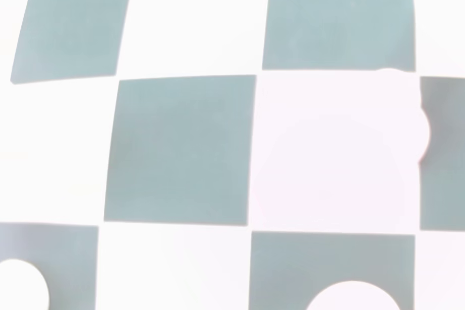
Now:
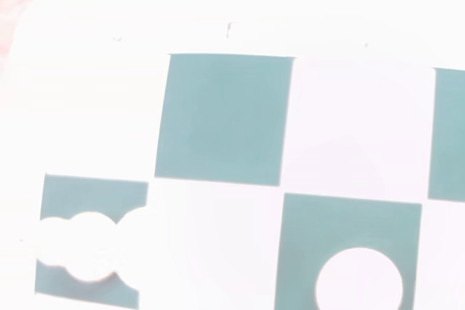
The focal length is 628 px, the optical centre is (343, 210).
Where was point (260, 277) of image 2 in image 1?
[93, 168]
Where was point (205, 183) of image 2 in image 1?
[50, 83]
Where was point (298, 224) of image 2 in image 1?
[131, 110]
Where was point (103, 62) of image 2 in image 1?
out of view
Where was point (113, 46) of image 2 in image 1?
out of view
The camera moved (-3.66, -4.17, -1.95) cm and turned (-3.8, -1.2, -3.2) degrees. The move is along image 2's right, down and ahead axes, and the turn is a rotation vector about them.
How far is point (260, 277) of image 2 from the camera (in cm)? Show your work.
In image 1: (93, 168)
Lens distortion: too large to triangulate
Depth by eye ≈ 16.5 cm
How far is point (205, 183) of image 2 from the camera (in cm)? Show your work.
In image 1: (50, 83)
Lens distortion: too large to triangulate
Depth by eye ≈ 16.8 cm
